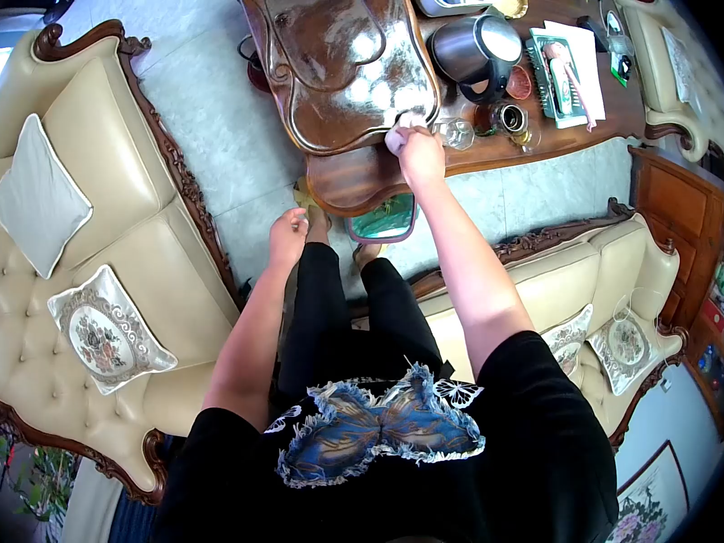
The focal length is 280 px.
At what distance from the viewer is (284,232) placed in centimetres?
47.9

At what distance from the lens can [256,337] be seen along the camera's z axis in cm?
37.1

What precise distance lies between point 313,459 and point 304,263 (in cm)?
69.7

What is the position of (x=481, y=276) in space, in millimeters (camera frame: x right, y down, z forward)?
(156, 6, 339)

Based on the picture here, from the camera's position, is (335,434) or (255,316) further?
(255,316)

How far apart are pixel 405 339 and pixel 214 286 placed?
0.583m

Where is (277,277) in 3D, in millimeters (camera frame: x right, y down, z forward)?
(-135, 10, 430)

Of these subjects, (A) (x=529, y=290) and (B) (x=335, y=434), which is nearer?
(B) (x=335, y=434)

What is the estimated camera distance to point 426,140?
0.407m

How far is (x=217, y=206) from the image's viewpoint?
1.053m

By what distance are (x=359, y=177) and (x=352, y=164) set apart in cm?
3.3

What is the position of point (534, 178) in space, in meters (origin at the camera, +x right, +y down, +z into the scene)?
(0.892, -0.467, 1.162)

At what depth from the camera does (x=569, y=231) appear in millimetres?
1111

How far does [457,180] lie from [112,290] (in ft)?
4.573

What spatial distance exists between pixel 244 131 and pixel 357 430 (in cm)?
106.5

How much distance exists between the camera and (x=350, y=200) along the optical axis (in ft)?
2.021

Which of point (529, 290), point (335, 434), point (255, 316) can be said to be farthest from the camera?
point (529, 290)

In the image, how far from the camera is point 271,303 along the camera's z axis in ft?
1.335

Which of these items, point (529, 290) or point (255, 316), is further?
point (529, 290)

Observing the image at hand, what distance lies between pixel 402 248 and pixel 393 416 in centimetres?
111.1

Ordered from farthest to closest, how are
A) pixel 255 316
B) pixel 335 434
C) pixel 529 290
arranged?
pixel 529 290 > pixel 255 316 > pixel 335 434

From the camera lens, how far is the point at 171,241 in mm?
648

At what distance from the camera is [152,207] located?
23.70 inches
